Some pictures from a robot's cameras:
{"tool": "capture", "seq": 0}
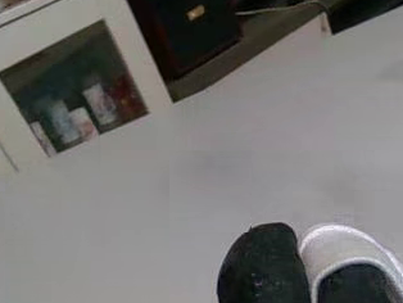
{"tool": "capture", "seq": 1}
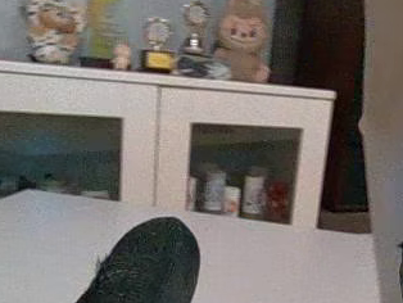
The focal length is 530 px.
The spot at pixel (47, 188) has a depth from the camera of 1.01m.
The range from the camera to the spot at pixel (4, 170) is 0.99m.
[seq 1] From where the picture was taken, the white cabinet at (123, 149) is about 1.02m away.
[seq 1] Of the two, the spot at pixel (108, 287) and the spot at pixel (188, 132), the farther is the spot at pixel (188, 132).
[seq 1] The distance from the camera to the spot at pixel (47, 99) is 0.98m.
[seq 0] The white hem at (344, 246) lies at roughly 0.08m from the camera.
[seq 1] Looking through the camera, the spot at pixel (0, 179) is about 0.99m away.
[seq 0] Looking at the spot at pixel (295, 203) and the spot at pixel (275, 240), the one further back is the spot at pixel (295, 203).
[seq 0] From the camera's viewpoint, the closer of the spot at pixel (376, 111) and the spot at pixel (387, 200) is the spot at pixel (387, 200).
